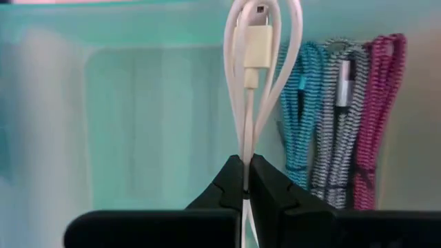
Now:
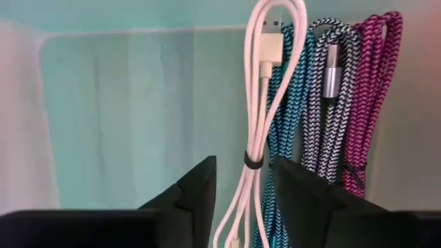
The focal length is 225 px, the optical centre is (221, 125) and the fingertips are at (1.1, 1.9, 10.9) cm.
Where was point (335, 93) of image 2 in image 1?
[348, 102]
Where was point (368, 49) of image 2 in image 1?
[376, 65]
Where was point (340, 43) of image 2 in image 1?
[352, 59]
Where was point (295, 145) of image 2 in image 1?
[311, 148]
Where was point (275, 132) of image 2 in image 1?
[292, 136]
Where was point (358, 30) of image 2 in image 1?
[368, 48]
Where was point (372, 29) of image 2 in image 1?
[379, 48]
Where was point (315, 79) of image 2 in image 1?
[330, 90]
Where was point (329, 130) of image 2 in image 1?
[341, 136]
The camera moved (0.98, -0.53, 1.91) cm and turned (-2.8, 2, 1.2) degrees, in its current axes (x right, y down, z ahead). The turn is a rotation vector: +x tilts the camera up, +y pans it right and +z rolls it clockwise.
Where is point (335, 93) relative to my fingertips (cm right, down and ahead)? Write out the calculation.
Same point in image 1: (348, 102)
Lens distortion: small
Corrected for the turn = (348, 102) rotated by (2.8, -2, -1.2) degrees = (338, 89)
Shift in y = 89 - 93 = -4 px, too small to triangulate
Depth by eye ≈ 12.2 cm
Right of the camera = (x - centre x) * depth / focal length = (335 - 221) * 12.2 / 225 = 6.2 cm
Down from the camera = (y - centre y) * depth / focal length = (93 - 125) * 12.2 / 225 = -1.7 cm
From the fingertips = (right, down, depth) - fingertips = (6.2, -1.7, 12.2) - (1.1, 1.9, 10.9) = (5.1, -3.6, 1.3) cm
If I closed now, would that point be between the fingertips? no
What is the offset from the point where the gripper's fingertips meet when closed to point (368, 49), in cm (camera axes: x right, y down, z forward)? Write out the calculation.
Same point in image 1: (376, 65)
Lens distortion: small
Corrected for the turn = (376, 65) rotated by (2.8, -2, -1.2) degrees = (365, 51)
Shift in x = 365 - 368 = -3 px, too small to triangulate
Depth by eye ≈ 11.3 cm
Right of the camera = (x - centre x) * depth / focal length = (368 - 221) * 11.3 / 225 = 7.4 cm
Down from the camera = (y - centre y) * depth / focal length = (49 - 125) * 11.3 / 225 = -3.8 cm
From the fingertips = (right, down, depth) - fingertips = (7.4, -3.8, 11.3) - (1.1, 1.9, 10.9) = (6.3, -5.7, 0.4) cm
If I closed now, would that point be between the fingertips? no
